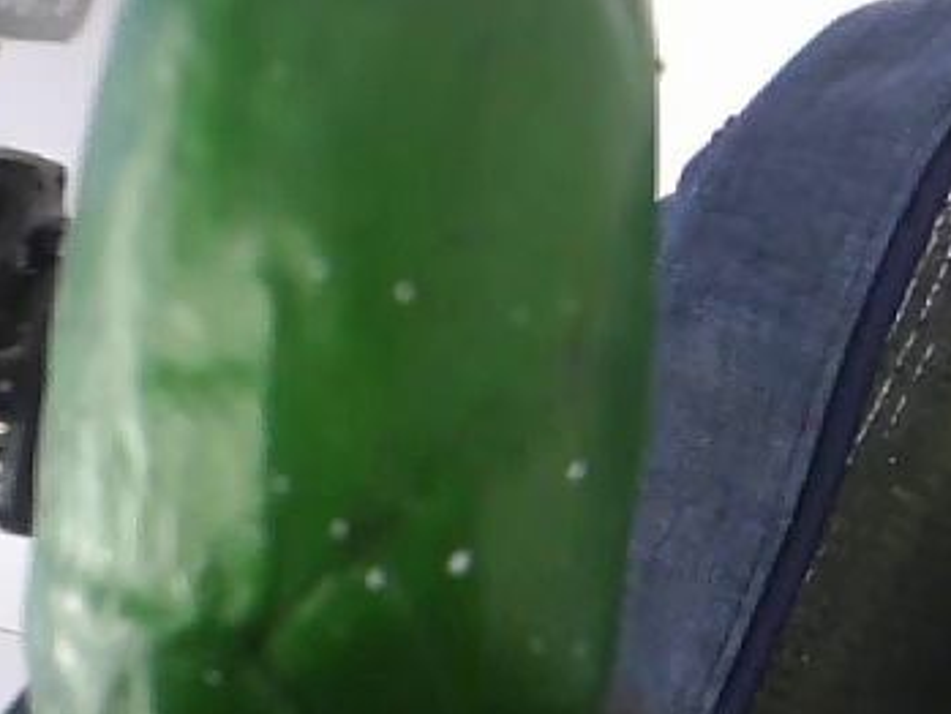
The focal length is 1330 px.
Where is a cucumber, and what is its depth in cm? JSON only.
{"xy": [350, 355], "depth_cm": 7.5}
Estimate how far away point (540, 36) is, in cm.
7.5
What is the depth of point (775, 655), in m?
0.271
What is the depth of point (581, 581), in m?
0.085
